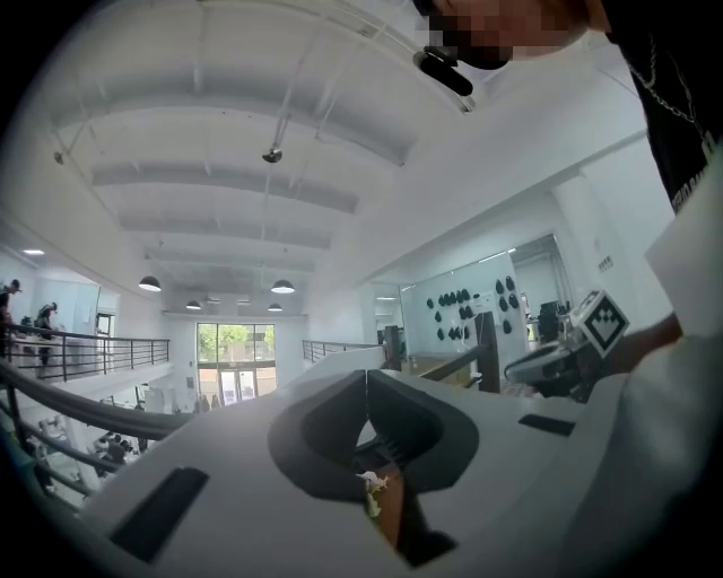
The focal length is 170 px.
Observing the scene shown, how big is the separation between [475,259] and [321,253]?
3.752 metres

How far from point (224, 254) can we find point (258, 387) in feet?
16.853

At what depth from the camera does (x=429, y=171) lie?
5.483 feet

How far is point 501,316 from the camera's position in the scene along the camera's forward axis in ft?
8.059

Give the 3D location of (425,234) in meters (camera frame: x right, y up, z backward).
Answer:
(0.697, 0.596, -1.759)

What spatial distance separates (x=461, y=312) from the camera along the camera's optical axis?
121.70 inches

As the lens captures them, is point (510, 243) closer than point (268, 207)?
Yes

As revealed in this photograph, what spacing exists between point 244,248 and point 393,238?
387.2 centimetres

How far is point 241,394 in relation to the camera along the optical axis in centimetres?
523.4

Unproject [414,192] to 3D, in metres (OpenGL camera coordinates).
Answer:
(0.642, 1.181, -1.885)

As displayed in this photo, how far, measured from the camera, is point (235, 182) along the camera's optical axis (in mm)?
2094

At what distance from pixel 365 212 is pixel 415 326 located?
2.780 m

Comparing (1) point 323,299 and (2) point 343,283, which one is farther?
(1) point 323,299

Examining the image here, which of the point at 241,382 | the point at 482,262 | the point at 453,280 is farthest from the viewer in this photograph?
the point at 241,382

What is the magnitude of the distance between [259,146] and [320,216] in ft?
5.710

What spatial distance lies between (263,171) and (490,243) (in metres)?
3.599

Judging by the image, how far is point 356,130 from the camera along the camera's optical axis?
1644 millimetres

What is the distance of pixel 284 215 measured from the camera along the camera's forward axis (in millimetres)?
3099

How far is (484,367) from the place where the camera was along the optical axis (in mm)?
1059

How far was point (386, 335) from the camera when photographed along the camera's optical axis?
2351 millimetres

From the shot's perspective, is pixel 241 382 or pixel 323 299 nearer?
pixel 323 299

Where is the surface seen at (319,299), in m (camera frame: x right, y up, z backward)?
(-1.242, -0.328, -4.902)

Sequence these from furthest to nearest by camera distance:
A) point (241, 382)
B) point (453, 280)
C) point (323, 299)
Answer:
point (241, 382) → point (323, 299) → point (453, 280)
